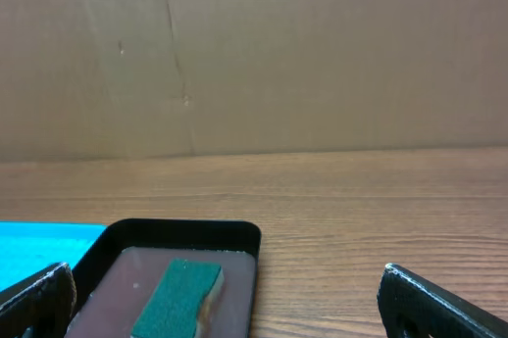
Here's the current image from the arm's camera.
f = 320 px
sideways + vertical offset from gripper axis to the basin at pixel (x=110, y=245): Left 13.8 cm and down 17.6 cm
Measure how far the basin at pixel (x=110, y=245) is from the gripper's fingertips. Around 32.2 cm
